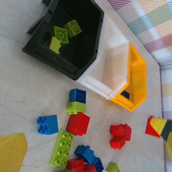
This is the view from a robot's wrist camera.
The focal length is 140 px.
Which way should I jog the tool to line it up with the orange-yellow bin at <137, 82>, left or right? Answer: right
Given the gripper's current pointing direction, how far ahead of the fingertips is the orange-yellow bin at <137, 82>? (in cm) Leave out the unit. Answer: 37.0
